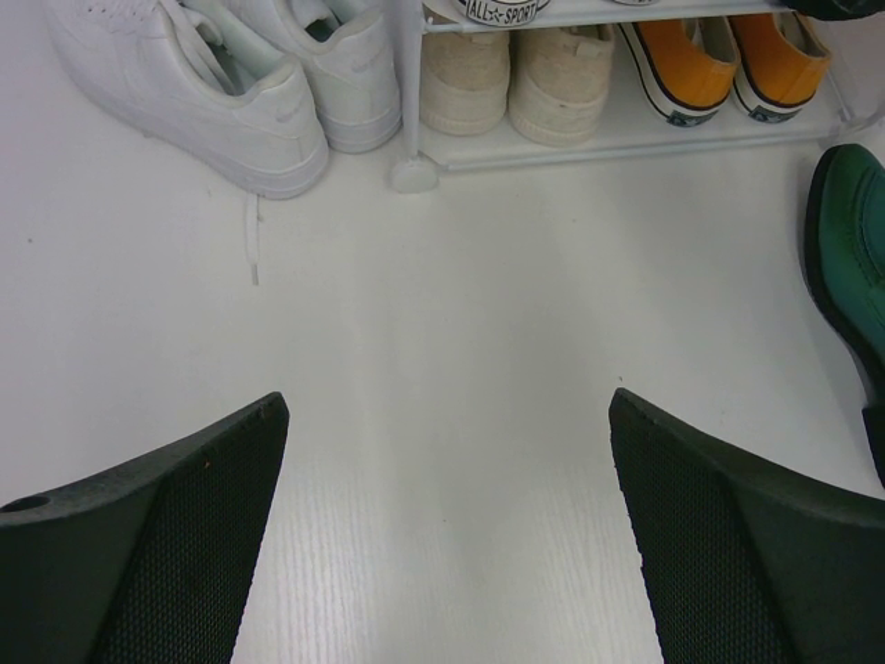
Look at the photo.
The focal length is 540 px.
Question: If a vertical line is drawn on the image halfway between the green shoe @ (846,199) and the white sneaker @ (339,38), is the green shoe @ (846,199) to its right or left?
Answer: right

Question: Counting sideways only, which of the white sneaker @ (339,38) or the green shoe @ (846,199) sits farther from the left side of the frame?
Answer: the green shoe

